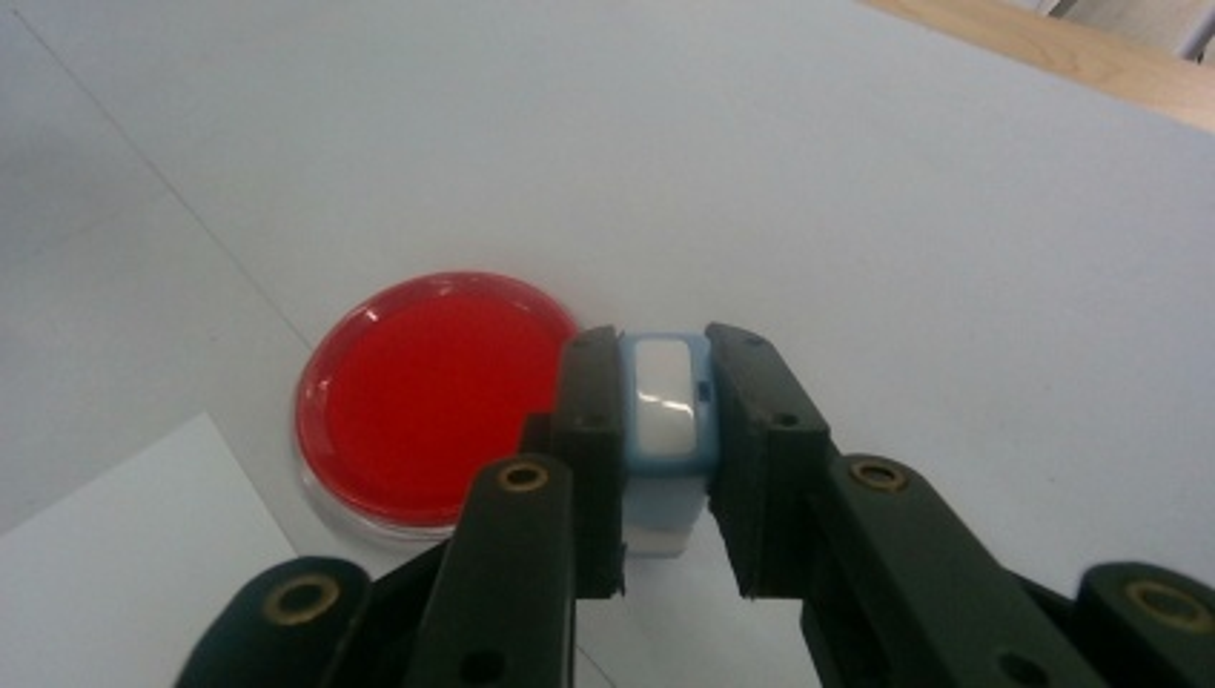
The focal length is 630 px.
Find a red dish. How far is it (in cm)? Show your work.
Pixel: (428, 379)
Edge pixels: (338, 495), (512, 281)
Size in the image = √((512 - 338)² + (495 - 281)²) = 276 px
Actual size ≈ 7.2 cm
Depth = focal length · actual size / size in the image = 630 · 7.2 / 276 = 16.4 cm
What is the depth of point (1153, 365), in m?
0.177
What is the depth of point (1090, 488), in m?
0.156
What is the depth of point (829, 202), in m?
0.220
